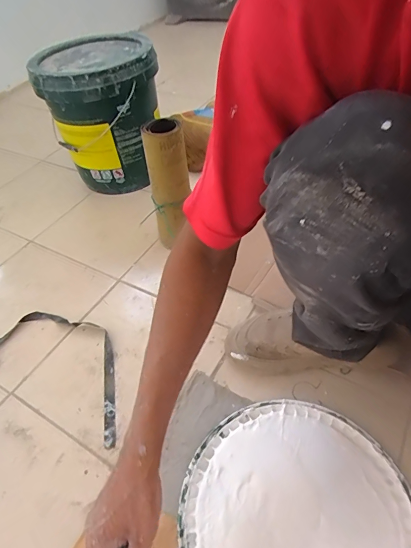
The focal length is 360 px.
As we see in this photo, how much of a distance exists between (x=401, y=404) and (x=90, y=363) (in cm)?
53.4

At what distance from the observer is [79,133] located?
2.897 feet

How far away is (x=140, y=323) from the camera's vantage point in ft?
2.34

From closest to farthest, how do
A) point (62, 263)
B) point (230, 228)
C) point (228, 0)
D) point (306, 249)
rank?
point (306, 249) < point (230, 228) < point (62, 263) < point (228, 0)

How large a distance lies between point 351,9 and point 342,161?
101mm

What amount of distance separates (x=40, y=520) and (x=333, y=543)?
39.5 cm

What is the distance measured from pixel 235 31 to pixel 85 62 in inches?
29.56

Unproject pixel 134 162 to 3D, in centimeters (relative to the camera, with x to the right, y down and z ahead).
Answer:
(-19.3, -30.3, 98.3)

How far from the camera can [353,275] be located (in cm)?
22.6

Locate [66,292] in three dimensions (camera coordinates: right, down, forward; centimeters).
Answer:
(-31.5, 4.1, 81.7)

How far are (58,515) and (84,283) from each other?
0.45 m

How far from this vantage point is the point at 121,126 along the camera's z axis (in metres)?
0.89

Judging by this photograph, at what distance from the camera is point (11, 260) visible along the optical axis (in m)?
0.90

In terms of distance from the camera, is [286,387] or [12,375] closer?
[286,387]

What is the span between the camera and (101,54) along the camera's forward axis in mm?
901

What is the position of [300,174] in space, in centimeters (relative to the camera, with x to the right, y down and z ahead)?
(5.5, -5.8, 20.9)

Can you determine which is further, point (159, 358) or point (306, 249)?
point (159, 358)

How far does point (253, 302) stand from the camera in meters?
0.71

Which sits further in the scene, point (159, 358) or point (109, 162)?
point (109, 162)

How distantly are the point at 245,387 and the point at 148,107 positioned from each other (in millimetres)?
725

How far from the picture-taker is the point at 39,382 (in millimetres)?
658

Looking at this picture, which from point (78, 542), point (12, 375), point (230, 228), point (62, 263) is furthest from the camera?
point (62, 263)

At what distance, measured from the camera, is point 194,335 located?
1.381 feet
